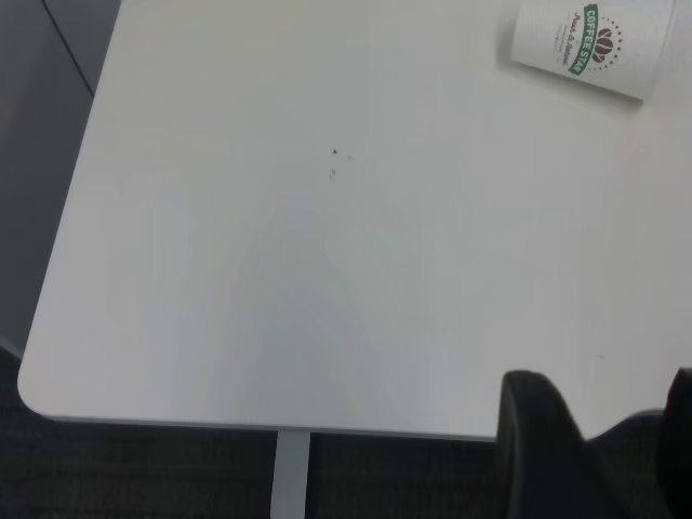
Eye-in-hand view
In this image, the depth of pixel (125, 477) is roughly 126.1 centimeters.
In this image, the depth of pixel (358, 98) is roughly 57.8 centimeters.
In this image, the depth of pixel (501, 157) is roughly 55.0 centimeters.
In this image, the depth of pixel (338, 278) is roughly 50.5 centimeters.
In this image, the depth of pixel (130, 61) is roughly 60.0 centimeters.
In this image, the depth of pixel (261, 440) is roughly 128.4 centimeters.
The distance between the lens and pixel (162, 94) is 58.3 centimeters.
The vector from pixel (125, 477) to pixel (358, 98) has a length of 97.4 centimeters.
